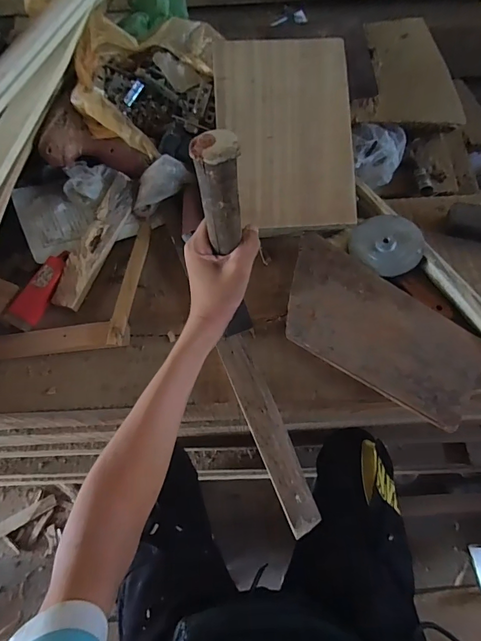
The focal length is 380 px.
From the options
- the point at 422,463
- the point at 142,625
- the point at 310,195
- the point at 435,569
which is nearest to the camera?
the point at 142,625

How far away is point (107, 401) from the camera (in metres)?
0.469

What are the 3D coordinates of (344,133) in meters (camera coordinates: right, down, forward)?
(0.146, -0.263, 0.538)

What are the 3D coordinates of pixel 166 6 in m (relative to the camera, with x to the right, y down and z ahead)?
(-0.123, -0.520, 0.635)

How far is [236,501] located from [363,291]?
729 mm

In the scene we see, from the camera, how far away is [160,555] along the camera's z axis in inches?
18.54

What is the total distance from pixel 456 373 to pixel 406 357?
5.5 centimetres

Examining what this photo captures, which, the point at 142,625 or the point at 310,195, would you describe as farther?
the point at 310,195

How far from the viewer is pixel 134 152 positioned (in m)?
0.556

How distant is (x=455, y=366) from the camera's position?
0.439 metres

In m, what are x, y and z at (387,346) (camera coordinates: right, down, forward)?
(0.175, 0.031, 0.455)

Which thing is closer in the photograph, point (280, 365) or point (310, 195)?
point (280, 365)

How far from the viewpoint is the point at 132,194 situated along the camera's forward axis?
56.9cm

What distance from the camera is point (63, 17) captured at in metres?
0.579

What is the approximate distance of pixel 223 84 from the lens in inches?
21.12

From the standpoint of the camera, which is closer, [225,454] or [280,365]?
[280,365]

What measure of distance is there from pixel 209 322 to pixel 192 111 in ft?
1.290

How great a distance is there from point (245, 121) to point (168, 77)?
148 millimetres

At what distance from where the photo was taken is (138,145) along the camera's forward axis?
553mm

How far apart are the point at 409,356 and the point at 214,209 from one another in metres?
0.293

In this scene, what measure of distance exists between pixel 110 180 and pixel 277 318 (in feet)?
1.058

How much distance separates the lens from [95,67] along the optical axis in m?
0.585

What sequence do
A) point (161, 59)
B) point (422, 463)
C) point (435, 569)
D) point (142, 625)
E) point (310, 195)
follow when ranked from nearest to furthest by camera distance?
point (142, 625) → point (310, 195) → point (161, 59) → point (422, 463) → point (435, 569)
